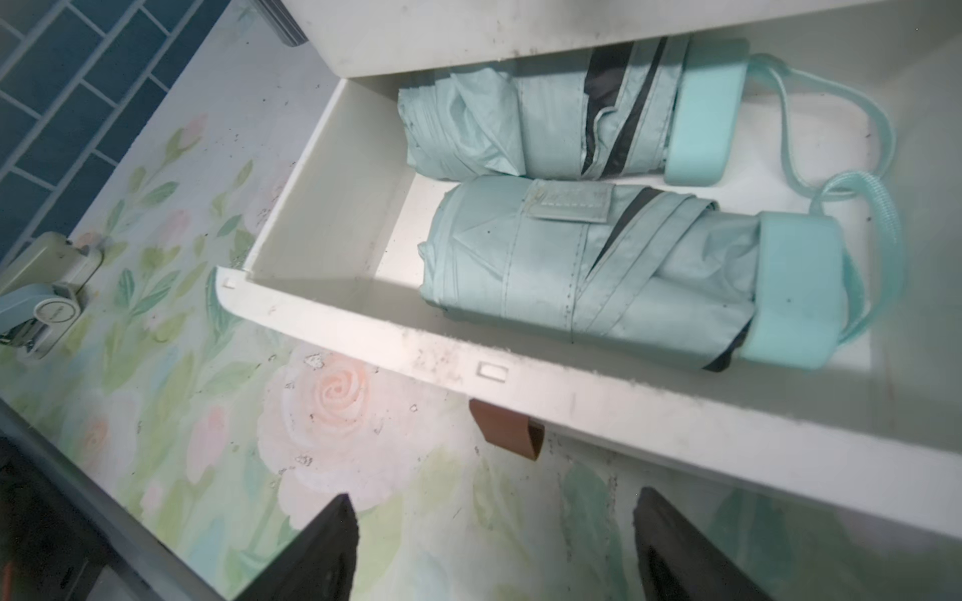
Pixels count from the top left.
My hand camera: how far up or down to the bottom drawer at (x=521, y=386) from my aim, in millimetres? Answer: 31 millimeters up
what sideways move puts the gripper in line with the bottom drawer at (x=521, y=386), in millimetres? Answer: 9 millimeters right
Along the approach axis, how far is the bottom drawer at (x=521, y=386) ahead of the jaws, in millimetres? Answer: roughly 9 millimeters
